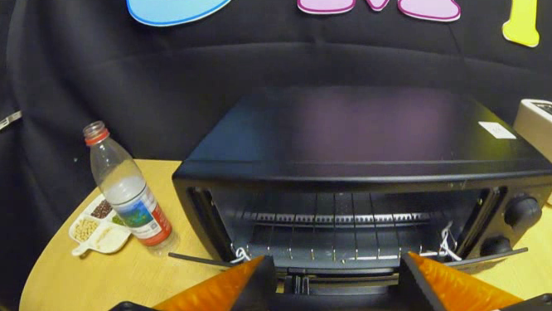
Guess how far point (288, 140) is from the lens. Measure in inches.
It's about 8.8 in away.
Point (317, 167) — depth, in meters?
The depth is 0.186 m.
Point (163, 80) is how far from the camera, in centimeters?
It's 55.8 cm away.
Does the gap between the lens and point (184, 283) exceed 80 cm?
no
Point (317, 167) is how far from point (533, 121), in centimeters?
Just about 45.4 cm.
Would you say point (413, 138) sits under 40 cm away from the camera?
yes
